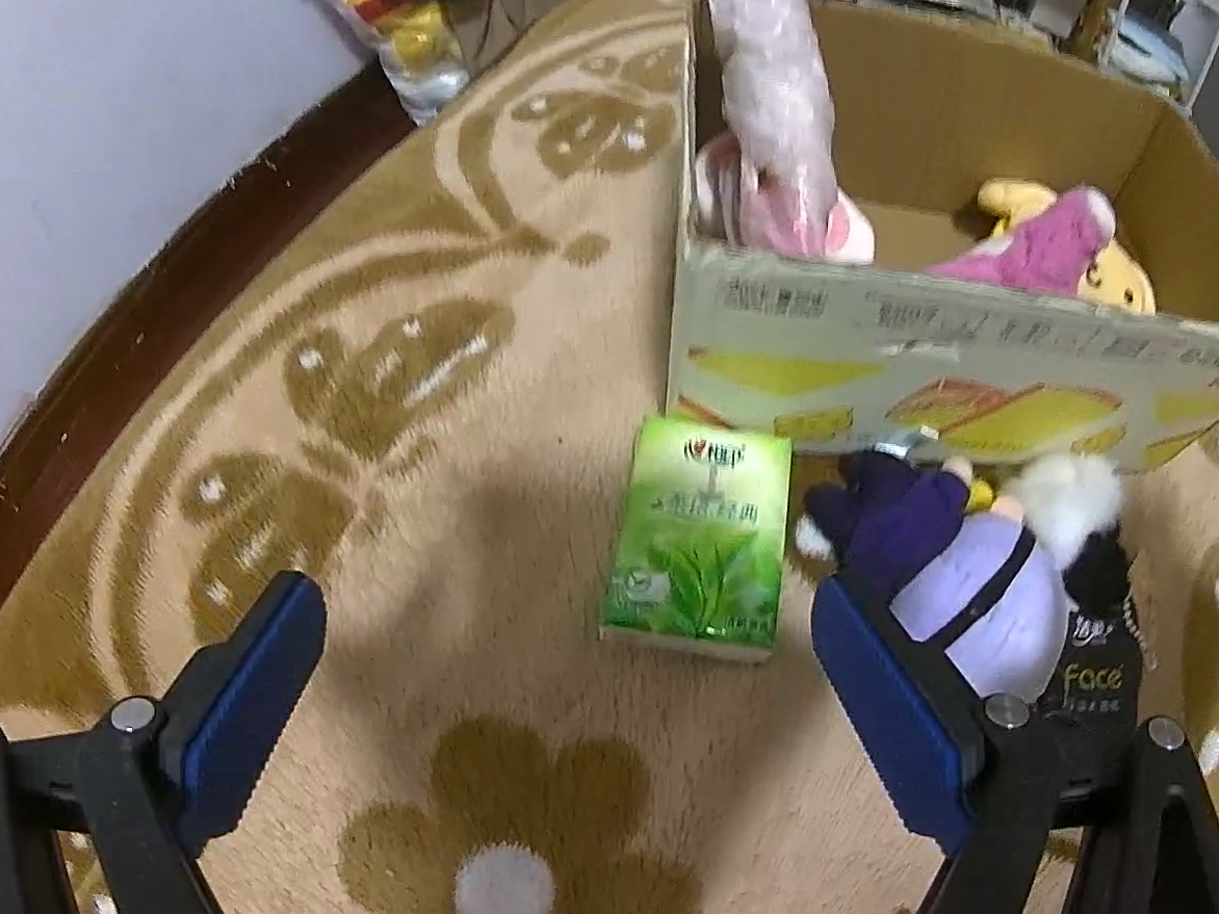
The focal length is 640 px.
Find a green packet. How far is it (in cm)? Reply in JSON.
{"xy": [702, 536], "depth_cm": 19.1}
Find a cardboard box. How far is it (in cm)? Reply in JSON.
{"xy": [829, 357], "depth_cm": 17.0}
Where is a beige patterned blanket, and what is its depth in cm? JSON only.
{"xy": [517, 840], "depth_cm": 17.1}
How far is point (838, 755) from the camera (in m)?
0.178
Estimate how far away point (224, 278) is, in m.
1.026
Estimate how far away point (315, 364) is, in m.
0.286
